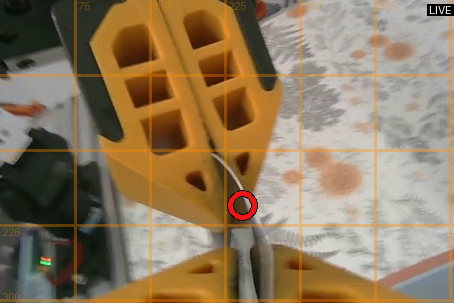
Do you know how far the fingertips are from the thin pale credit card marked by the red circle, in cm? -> Approximately 1.7 centimeters.
